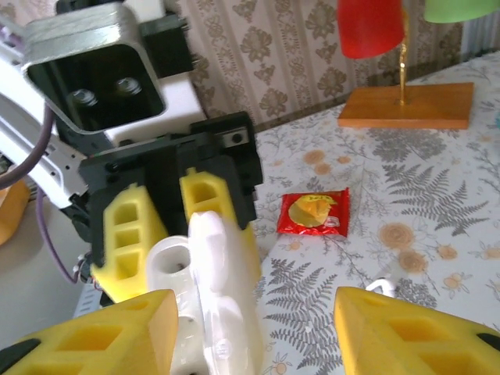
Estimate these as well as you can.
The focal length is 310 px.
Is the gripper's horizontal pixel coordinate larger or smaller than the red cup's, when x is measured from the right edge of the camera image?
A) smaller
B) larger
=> B) larger
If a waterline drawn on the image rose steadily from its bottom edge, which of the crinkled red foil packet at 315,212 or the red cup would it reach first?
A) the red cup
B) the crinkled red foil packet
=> B) the crinkled red foil packet
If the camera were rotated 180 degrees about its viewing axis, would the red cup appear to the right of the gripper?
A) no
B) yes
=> A) no
